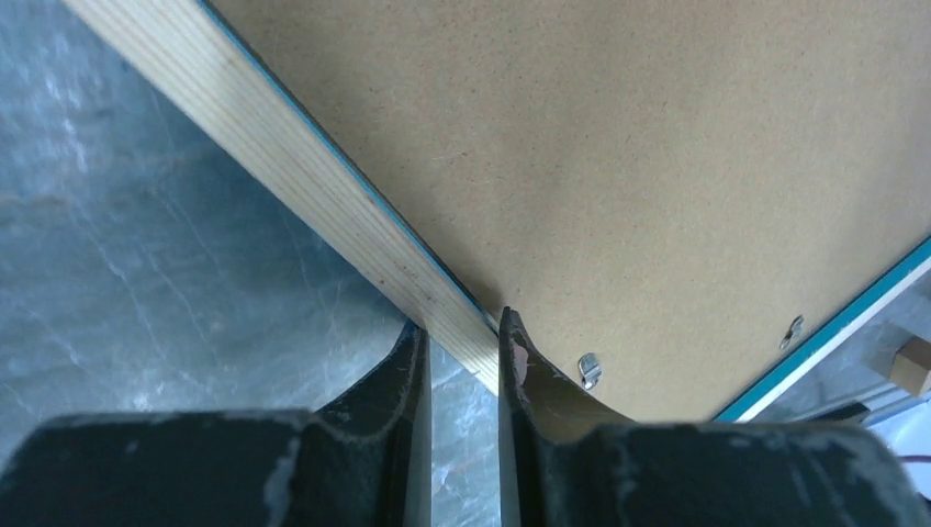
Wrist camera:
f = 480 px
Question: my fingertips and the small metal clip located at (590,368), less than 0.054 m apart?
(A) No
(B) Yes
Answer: (A) No

